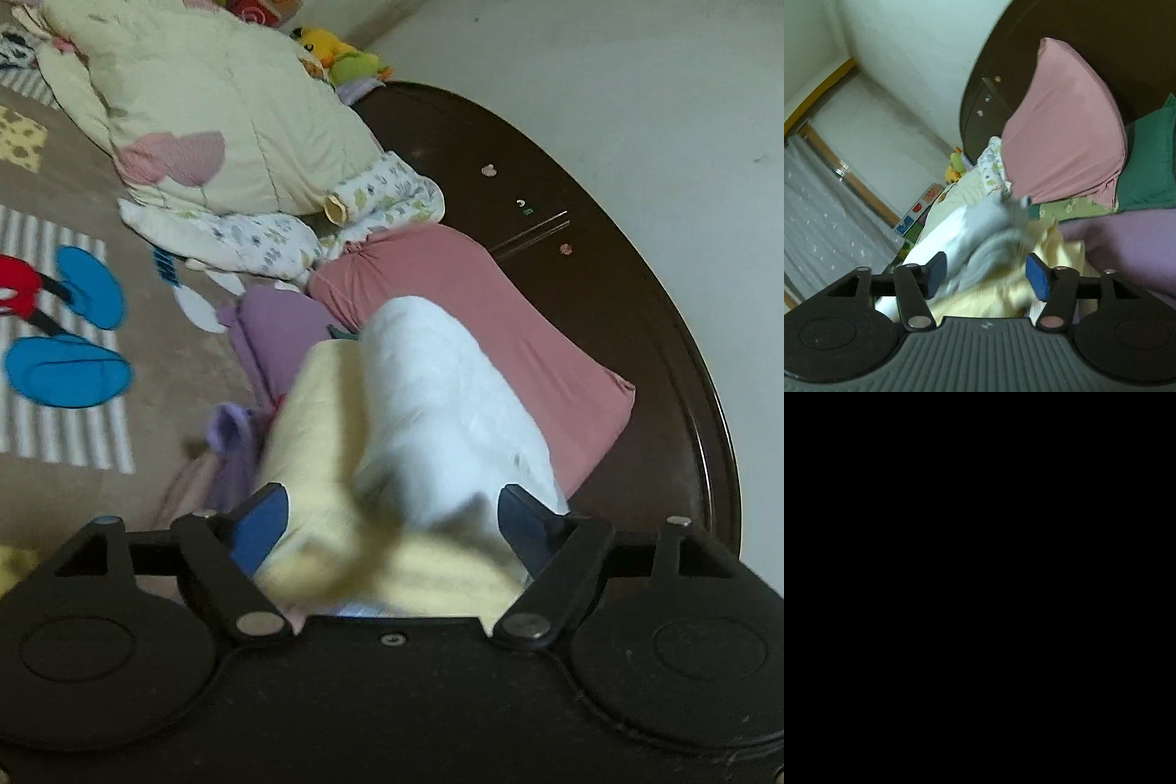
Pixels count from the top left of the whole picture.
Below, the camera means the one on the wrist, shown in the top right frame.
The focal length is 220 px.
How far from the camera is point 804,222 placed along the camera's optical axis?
4.857ft

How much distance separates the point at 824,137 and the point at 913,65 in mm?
1185

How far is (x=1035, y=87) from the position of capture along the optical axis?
0.492 metres

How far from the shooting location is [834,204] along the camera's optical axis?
1.516m

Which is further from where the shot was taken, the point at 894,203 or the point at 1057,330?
the point at 894,203

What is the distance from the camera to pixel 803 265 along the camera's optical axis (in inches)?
56.10

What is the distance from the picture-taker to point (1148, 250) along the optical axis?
0.688 feet

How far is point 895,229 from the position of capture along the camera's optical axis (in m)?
1.692

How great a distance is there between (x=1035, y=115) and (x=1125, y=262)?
416 millimetres

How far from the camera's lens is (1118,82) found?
33.9 cm

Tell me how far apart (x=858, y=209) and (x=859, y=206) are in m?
0.028

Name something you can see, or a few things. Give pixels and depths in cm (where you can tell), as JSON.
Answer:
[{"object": "green pillow", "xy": [1151, 163], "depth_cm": 24.8}, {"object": "garment", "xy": [989, 229]}, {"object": "purple sheet", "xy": [1169, 235], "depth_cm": 19.0}, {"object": "yellow cloth", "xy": [989, 296]}]

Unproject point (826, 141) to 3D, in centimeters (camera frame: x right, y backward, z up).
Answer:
(-137.8, -162.0, 50.0)

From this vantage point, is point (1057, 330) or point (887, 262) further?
point (887, 262)

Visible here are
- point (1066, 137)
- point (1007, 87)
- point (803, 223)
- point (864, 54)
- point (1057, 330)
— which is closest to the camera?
point (1057, 330)

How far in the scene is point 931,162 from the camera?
1852 millimetres

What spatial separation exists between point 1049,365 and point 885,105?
212.8 cm

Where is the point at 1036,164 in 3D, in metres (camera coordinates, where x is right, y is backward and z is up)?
(0.143, -0.560, 0.081)
